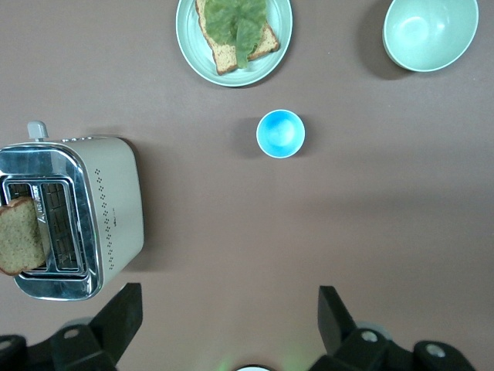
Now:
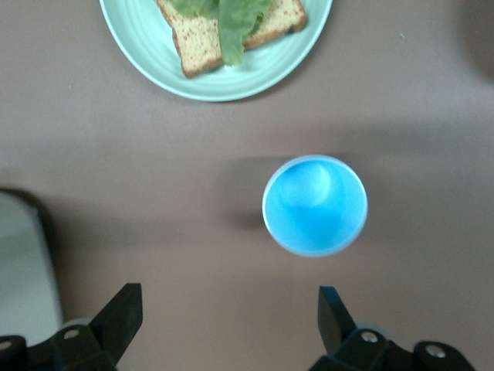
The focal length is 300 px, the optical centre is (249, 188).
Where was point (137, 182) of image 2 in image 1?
[189, 132]
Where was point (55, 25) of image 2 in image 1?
[149, 48]
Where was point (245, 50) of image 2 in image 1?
[248, 61]
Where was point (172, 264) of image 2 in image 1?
[207, 180]
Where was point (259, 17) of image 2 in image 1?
[255, 45]
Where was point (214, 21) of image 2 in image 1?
[233, 46]
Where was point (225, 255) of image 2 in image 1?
[237, 174]
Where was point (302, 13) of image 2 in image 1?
[276, 43]
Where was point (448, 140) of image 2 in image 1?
[355, 107]
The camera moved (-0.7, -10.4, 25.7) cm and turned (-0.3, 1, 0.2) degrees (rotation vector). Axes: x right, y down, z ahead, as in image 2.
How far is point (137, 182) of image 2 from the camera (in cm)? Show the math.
Same point in image 1: (189, 132)
Lens distortion: small
With the camera's turn undone = (189, 132) rotated by (0.3, -1, -0.2) degrees = (183, 130)
Shift in y = 130 - 182 = -52 px
Pixels from centre = 130 - 188 = -58 px
Depth = (focal length × move down - pixels from centre × move ahead) / shift = (300 × (-10.4) - (-58) × 25.7) / (-52) = (-3120 - (-1490.6)) / (-52) = -1629.4 / (-52) = 31.3 cm
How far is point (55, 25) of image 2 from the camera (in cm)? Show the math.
Same point in image 1: (149, 48)
Lens distortion: small
With the camera's turn undone = (149, 48) rotated by (0.3, -1, -0.2) degrees = (142, 46)
Shift in x = 142 - 55 = 87 px
Pixels from centre = 142 - 249 = -107 px
Depth = (focal length × move right - pixels from centre × move ahead) / shift = (300 × (-0.7) - (-107) × 25.7) / 87 = (-210 - (-2749.9)) / 87 = 2539.9 / 87 = 29.2 cm
